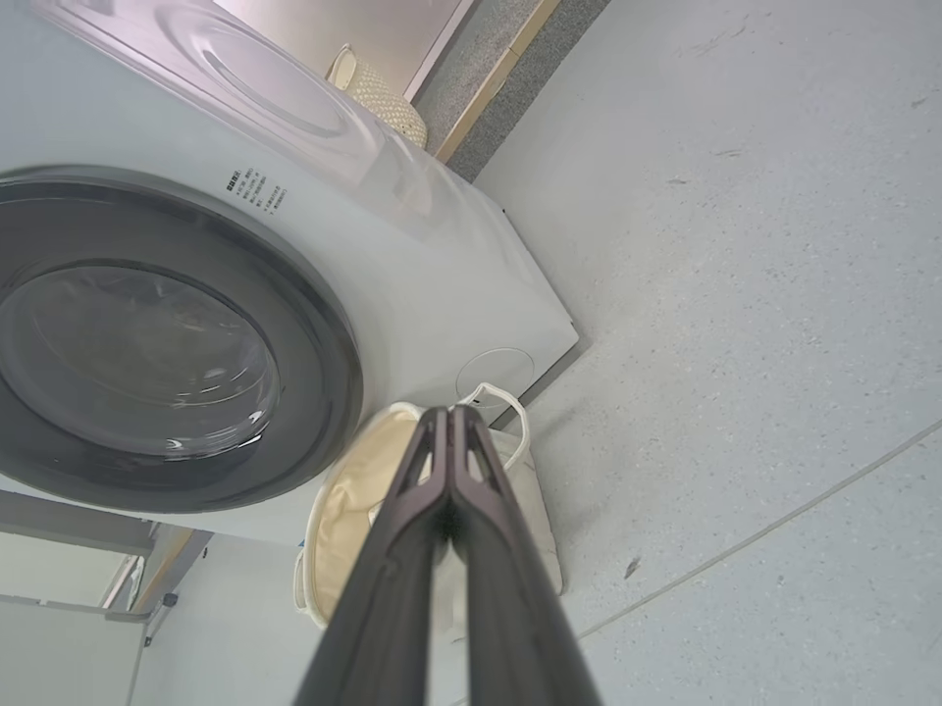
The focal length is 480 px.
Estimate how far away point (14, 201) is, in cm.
37.4
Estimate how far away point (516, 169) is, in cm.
101.3
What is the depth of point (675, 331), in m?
0.568
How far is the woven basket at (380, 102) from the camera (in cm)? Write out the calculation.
Actual size: about 25.1 cm
Edge pixels: (335, 59), (424, 144)
Size in pixels = sqrt((424 - 335)^2 + (144 - 59)^2) = 123 px
Depth = focal length * actual size / size in pixels = 480 * 25.1 / 123 = 98.0 cm
